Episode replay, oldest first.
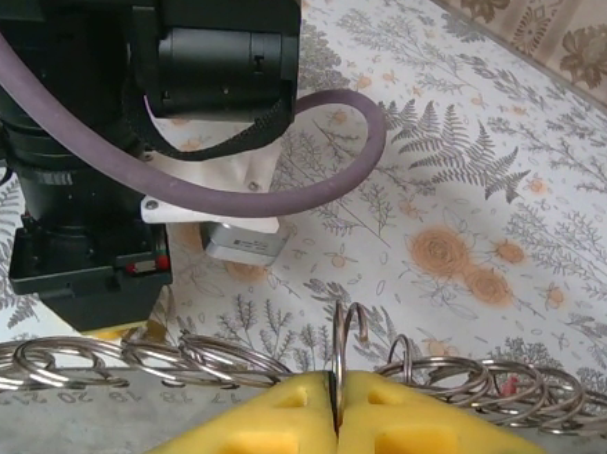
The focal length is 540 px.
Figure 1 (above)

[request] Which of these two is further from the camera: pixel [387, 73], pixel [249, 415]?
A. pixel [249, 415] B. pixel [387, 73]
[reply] B.
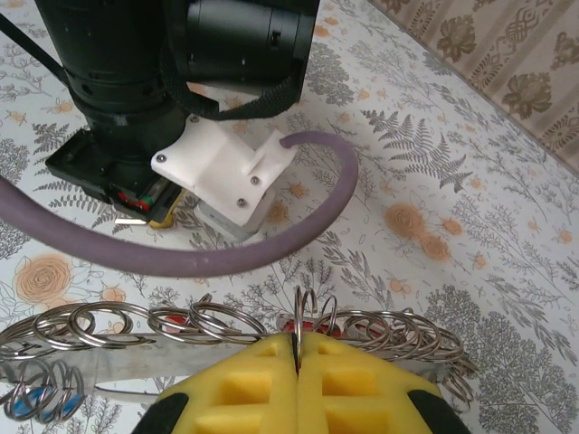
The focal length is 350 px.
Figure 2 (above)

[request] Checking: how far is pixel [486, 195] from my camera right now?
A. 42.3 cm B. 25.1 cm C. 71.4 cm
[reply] A.
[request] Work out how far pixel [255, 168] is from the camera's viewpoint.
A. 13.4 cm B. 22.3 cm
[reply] B.
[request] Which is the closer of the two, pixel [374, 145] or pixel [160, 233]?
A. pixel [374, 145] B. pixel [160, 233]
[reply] B.
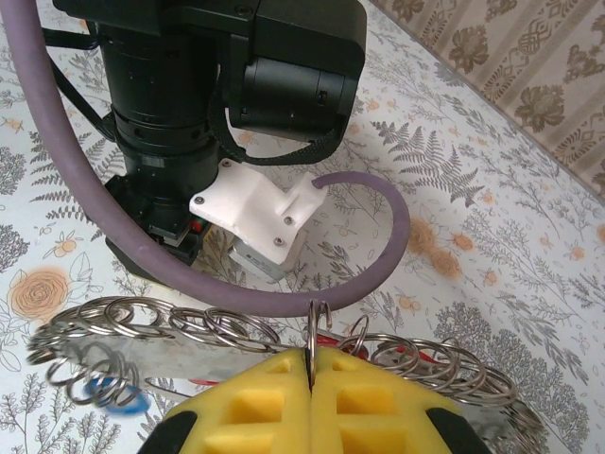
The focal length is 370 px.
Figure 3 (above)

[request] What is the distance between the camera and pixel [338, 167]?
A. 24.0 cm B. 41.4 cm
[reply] B.
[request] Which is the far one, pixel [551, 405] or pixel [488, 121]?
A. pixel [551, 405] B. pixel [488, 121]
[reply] B.
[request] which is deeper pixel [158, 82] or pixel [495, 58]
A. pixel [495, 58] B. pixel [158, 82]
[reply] A.
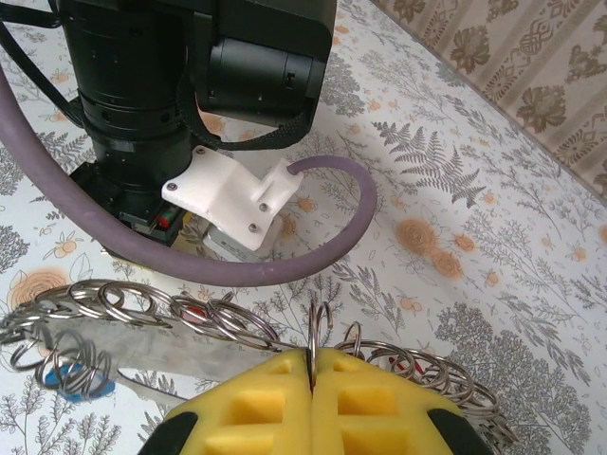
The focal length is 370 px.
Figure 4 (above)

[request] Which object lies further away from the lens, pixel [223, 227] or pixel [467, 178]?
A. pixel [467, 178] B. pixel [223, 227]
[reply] A.
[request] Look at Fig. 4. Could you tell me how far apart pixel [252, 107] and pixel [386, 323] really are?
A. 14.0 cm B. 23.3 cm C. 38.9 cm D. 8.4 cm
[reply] B.
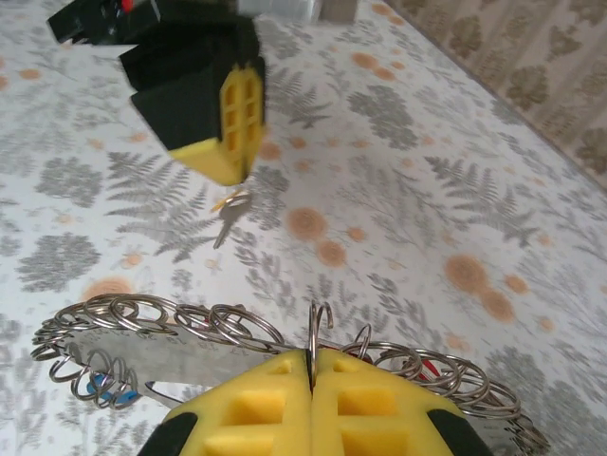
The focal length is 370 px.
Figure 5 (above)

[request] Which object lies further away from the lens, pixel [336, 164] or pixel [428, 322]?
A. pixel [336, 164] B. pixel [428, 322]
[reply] A.
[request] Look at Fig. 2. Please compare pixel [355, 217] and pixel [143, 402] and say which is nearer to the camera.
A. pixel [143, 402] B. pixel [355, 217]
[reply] A.
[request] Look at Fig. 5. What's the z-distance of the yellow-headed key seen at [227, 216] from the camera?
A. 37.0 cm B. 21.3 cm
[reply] A.
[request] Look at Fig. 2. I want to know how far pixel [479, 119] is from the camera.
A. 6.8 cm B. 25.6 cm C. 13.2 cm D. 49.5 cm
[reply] D.
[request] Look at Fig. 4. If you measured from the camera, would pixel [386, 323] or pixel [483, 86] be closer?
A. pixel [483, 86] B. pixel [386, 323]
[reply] B.
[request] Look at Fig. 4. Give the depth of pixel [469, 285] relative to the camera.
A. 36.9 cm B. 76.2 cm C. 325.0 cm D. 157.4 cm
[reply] A.
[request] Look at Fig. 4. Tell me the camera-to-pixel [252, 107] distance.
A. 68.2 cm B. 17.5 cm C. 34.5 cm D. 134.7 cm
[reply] B.
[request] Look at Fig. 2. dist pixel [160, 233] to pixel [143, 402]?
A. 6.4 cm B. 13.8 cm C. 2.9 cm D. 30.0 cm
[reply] B.
